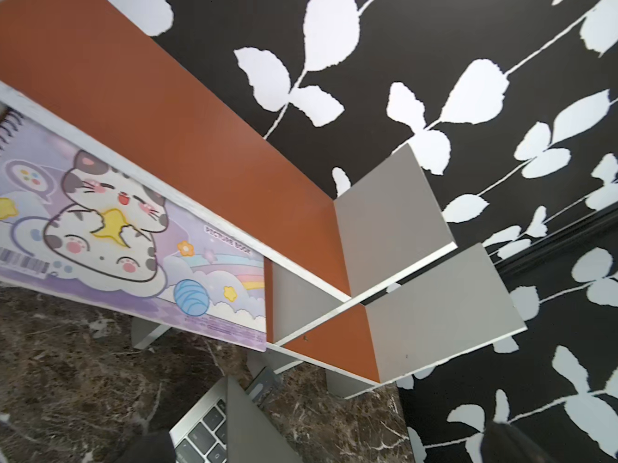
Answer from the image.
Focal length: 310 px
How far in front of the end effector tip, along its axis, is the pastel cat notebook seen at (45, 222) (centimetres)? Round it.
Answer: Around 18 centimetres to go.
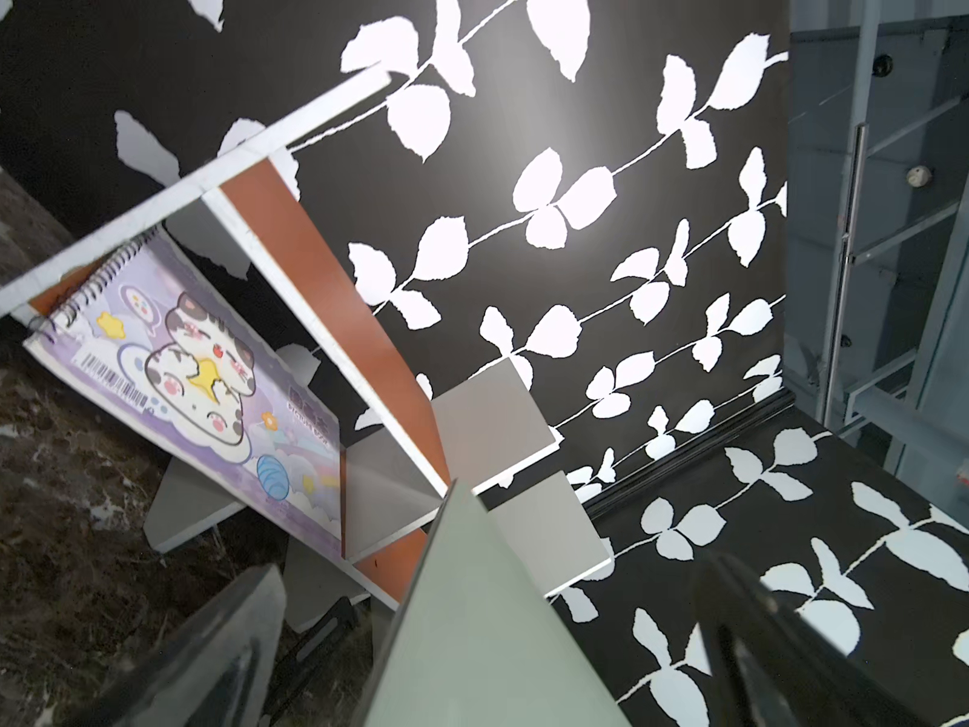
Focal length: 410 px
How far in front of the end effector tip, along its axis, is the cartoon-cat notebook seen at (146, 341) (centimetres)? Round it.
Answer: Around 20 centimetres to go.
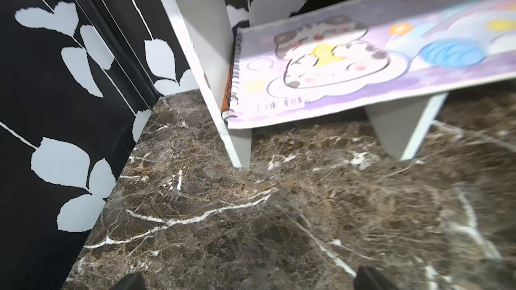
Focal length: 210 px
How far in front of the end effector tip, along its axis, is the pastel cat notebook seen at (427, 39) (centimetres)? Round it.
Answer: Around 14 centimetres to go.
